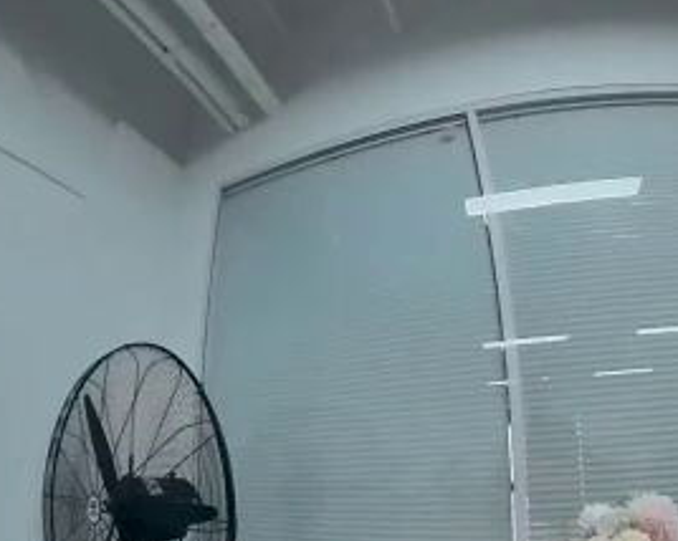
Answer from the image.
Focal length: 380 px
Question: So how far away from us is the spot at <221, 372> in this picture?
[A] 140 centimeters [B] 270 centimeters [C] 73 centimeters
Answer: [A] 140 centimeters

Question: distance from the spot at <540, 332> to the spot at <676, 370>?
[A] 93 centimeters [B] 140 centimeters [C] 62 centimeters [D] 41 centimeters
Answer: [D] 41 centimeters

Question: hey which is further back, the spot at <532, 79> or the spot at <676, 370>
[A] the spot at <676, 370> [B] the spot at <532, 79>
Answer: [B] the spot at <532, 79>

